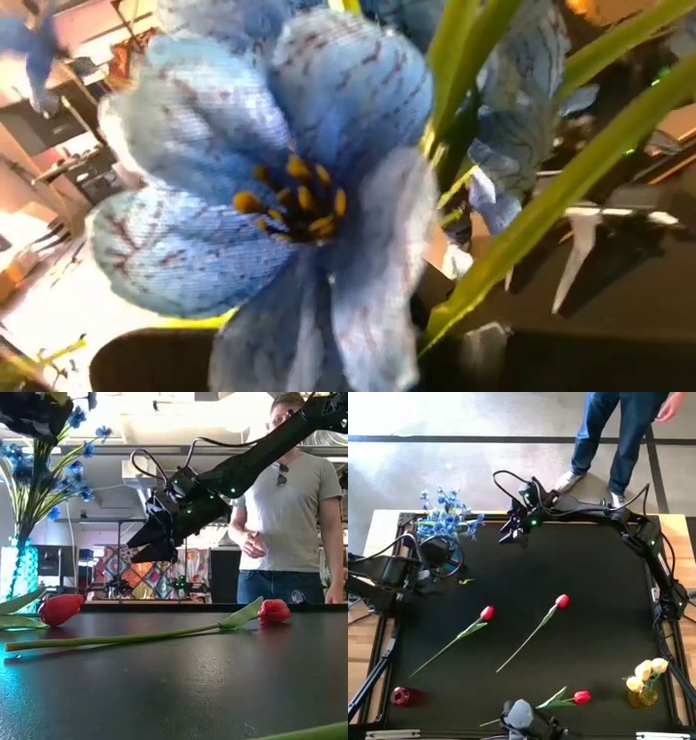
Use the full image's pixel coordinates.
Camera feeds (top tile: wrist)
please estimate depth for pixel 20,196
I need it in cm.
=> 371.2 cm
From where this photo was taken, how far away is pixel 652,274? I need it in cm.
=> 38.6 cm
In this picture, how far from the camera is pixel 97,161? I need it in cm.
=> 270.4 cm
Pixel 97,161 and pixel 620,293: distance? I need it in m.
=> 3.262 m
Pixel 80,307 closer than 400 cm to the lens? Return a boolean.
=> true
